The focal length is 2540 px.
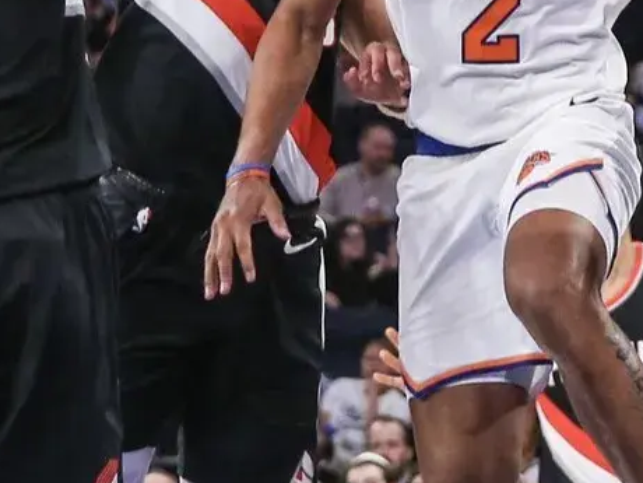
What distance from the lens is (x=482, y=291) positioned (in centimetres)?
635

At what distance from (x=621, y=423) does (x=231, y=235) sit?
1.02 m

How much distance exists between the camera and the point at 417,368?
254 inches

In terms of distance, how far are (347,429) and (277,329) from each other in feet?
29.1

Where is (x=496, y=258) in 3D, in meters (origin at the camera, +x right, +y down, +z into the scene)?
(0.44, 0.04, 6.34)

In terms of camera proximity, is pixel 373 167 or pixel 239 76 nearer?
pixel 239 76

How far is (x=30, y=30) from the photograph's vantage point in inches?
191

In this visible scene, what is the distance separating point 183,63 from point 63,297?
1501mm

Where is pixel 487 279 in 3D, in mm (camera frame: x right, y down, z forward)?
(415, 95, 6367)

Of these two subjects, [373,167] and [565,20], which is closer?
[565,20]

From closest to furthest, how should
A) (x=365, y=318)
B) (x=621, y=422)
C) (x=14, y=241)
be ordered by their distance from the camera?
1. (x=14, y=241)
2. (x=621, y=422)
3. (x=365, y=318)

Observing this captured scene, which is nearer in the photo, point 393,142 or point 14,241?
point 14,241

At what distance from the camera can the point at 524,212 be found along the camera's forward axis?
6.06 meters

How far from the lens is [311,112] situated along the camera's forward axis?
6.36m

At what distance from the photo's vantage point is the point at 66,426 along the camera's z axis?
4858 mm

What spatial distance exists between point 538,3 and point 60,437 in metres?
2.10

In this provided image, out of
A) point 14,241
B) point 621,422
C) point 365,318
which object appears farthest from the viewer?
point 365,318

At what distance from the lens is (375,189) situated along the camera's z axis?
667 inches

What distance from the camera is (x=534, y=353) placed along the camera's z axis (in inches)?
249

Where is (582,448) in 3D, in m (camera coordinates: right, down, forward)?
(0.81, 0.64, 7.87)

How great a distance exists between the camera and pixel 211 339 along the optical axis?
6.10 meters

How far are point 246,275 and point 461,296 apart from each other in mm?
849

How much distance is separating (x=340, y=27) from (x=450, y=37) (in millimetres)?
431
